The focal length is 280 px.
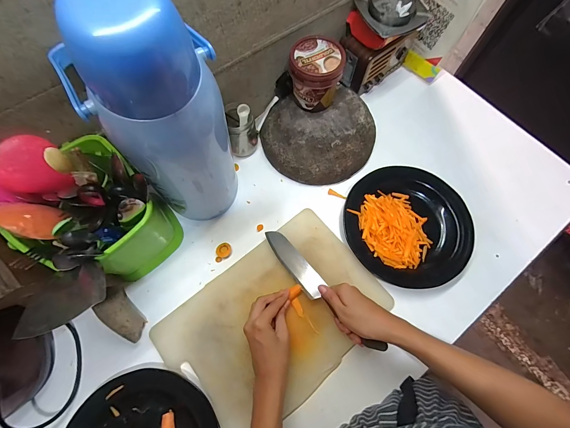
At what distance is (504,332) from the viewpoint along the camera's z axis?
1291 mm

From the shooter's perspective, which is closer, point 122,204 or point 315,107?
point 122,204

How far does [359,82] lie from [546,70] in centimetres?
102.5

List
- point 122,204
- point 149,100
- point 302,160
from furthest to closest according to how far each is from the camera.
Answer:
point 302,160, point 122,204, point 149,100

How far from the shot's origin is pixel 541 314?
4.381 ft

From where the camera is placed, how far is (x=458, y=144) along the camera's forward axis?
0.60m

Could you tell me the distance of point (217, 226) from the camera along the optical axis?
0.54 metres

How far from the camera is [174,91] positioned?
0.26 meters

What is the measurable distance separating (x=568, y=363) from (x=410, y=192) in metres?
1.46

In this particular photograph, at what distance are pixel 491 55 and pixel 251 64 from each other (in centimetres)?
142.2

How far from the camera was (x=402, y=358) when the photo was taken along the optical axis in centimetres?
45.9

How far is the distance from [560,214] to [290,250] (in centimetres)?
54.2

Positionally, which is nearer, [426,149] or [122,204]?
[122,204]

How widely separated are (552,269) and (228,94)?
1731mm

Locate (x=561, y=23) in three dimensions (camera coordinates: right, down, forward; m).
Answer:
(0.806, -0.554, 0.824)

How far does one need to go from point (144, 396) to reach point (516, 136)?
864mm

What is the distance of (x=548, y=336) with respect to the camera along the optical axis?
1312 mm

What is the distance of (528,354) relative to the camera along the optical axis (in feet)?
4.14

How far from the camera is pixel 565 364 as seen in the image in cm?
128.4

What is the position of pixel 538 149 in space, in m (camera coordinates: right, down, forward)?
(0.544, -0.139, 0.608)

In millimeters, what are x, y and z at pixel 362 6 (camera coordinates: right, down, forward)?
(141, -379, 518)

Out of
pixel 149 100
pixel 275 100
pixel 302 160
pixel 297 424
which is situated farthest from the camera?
pixel 275 100

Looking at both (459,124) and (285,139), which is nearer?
(285,139)
